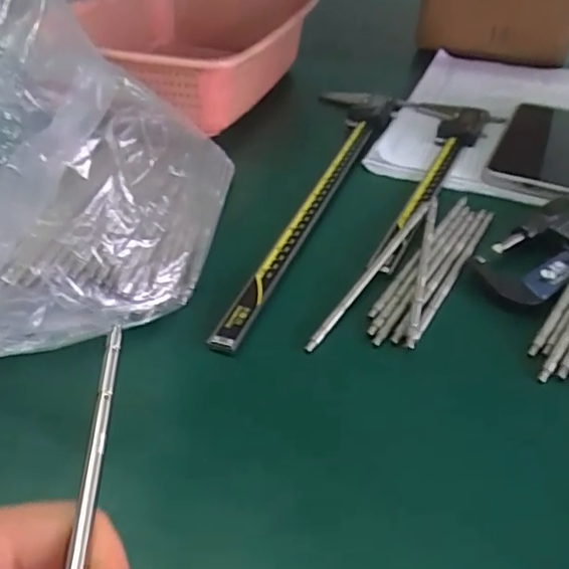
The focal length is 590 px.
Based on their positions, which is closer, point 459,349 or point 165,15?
point 459,349

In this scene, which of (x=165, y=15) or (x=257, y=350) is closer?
(x=257, y=350)

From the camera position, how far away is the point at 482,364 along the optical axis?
12.59 inches

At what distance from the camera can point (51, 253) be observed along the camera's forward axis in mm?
294

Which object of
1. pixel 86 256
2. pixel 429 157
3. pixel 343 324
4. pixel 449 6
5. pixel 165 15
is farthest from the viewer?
pixel 449 6

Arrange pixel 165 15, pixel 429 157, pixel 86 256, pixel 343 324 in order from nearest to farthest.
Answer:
pixel 86 256
pixel 343 324
pixel 429 157
pixel 165 15

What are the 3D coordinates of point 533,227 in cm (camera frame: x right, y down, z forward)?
(16.6, -3.8, 39.0)

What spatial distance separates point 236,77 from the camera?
45.6cm

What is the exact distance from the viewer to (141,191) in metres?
0.30

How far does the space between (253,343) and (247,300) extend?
3.2cm

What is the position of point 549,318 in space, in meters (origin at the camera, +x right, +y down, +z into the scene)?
(0.149, 0.019, 0.331)

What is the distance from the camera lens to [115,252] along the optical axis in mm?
303

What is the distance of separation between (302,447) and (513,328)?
13.7cm

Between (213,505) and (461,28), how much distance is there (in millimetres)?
784

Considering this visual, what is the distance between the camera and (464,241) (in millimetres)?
395

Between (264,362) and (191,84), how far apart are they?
236 millimetres

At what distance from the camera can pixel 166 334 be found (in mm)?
332

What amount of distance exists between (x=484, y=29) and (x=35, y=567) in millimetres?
896

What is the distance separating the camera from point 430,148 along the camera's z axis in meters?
0.50

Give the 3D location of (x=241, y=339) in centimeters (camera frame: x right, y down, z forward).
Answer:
(-2.3, 3.0, 32.1)

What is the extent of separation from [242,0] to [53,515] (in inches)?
21.44

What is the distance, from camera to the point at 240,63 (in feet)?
1.46
